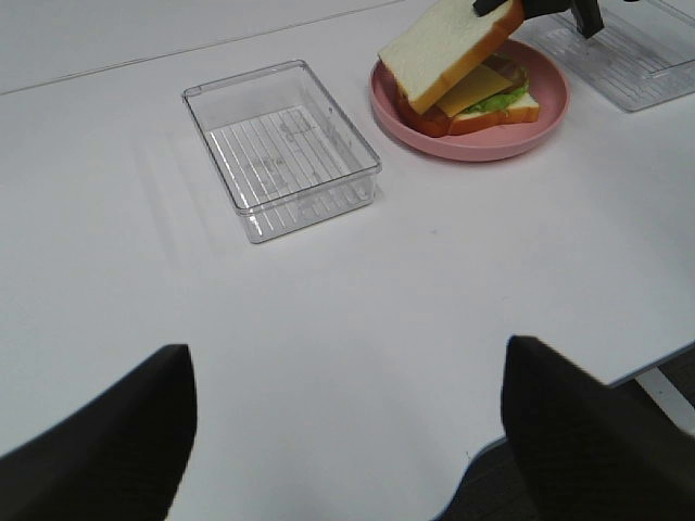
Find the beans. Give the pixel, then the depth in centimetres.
not in view

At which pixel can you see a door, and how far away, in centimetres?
not in view

